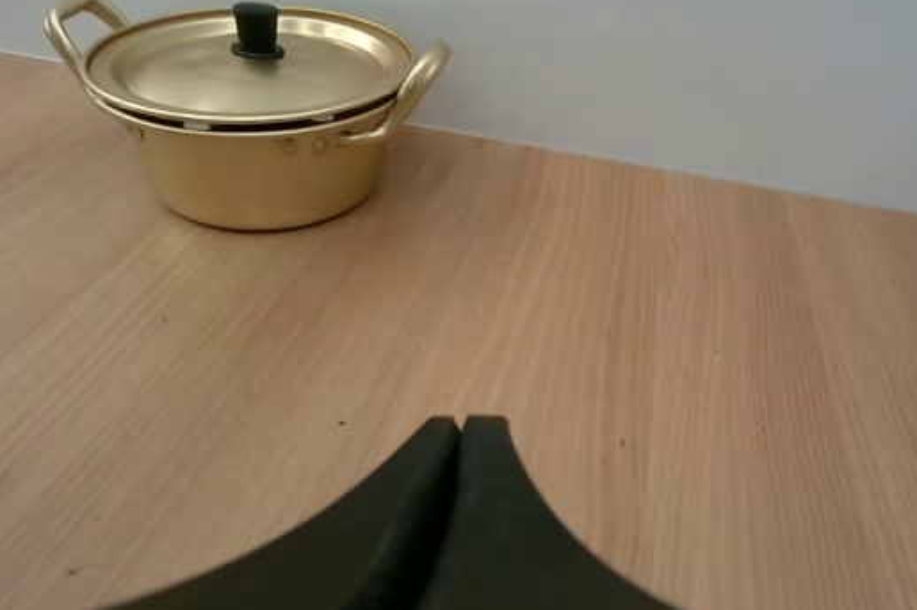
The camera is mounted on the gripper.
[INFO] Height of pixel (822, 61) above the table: 9.2 centimeters.
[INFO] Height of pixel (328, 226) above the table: 0.0 centimeters.
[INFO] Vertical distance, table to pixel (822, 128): 4.9 centimeters.
